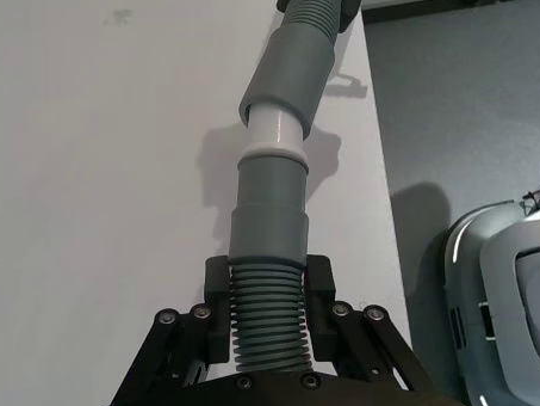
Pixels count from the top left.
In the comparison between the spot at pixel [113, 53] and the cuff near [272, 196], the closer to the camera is the cuff near [272, 196].
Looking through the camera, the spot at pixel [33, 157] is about 0.332 m away.
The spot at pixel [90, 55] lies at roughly 0.359 m from the camera.
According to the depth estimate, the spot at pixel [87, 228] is 0.310 m from the camera.
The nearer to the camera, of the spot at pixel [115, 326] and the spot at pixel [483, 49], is the spot at pixel [115, 326].
